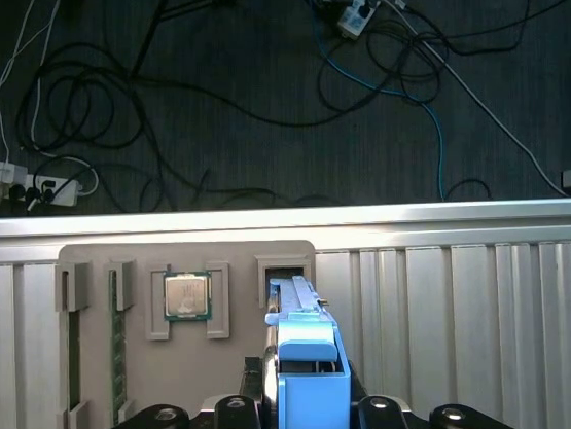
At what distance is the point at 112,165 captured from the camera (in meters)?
1.124

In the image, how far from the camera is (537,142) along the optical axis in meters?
1.178

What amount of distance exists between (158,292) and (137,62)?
996 millimetres

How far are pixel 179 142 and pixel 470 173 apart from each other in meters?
0.828

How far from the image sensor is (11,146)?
1.115 m

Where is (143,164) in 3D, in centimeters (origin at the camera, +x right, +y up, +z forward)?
(-39.5, 14.0, 112.6)

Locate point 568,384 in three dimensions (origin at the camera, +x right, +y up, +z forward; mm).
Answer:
(241, -144, 346)

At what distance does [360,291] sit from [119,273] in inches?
7.51

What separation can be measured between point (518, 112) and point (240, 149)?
80.3 cm

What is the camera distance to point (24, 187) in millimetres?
1088

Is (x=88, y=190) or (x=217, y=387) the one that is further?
(x=88, y=190)

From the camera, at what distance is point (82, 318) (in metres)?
0.318

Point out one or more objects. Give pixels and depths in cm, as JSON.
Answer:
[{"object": "grey holder plate", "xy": [133, 264], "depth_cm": 32.0}, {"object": "disk", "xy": [309, 373], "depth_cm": 11.8}]

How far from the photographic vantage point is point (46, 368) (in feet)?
1.055

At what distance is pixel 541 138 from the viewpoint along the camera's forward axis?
3.867 ft

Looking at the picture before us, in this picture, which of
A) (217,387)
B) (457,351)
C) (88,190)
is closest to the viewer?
(217,387)

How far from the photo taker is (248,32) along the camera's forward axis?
1149 mm

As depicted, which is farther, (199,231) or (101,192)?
(101,192)
